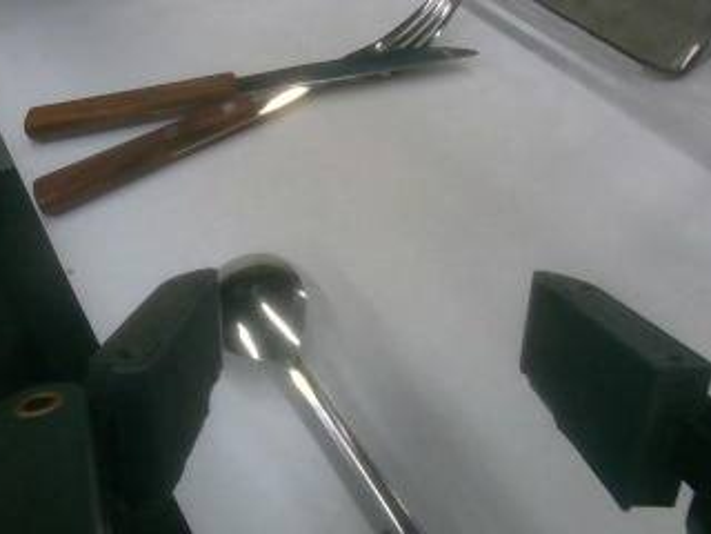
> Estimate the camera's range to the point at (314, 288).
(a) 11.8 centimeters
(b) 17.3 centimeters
b
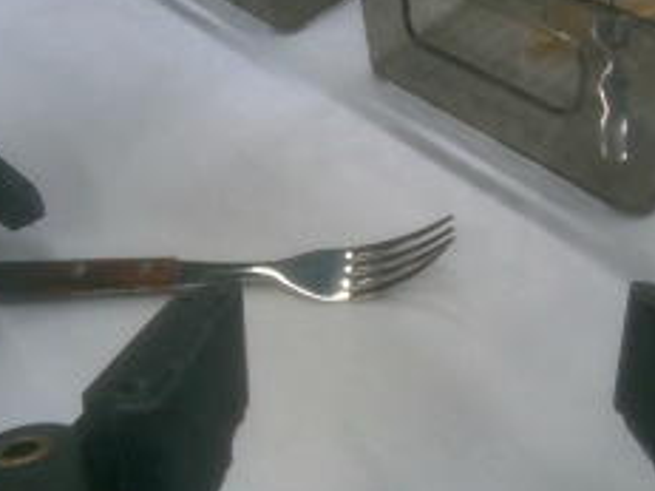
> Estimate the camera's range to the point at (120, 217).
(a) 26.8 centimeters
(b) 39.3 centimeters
a
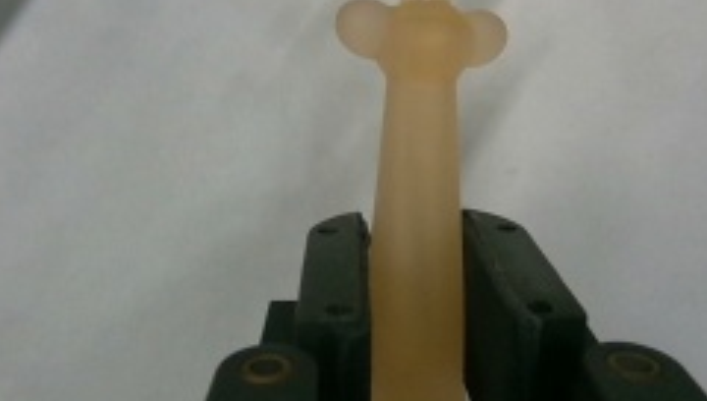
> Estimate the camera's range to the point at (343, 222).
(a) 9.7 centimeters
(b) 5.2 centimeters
a
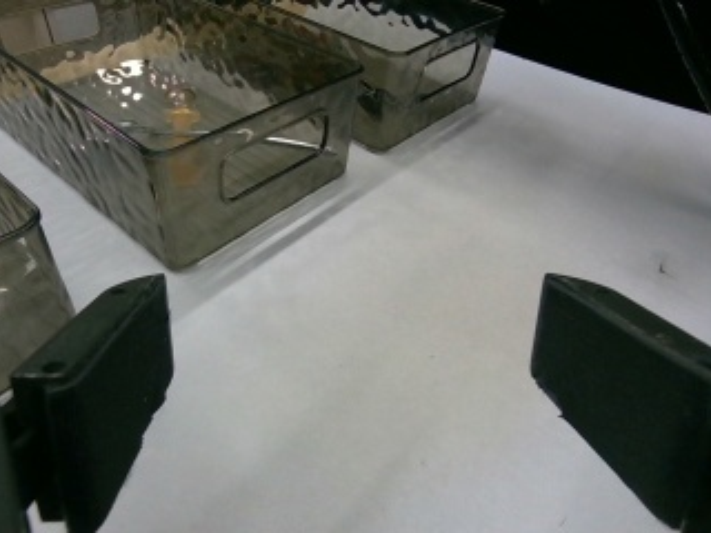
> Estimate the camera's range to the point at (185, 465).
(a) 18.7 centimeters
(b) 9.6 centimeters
a
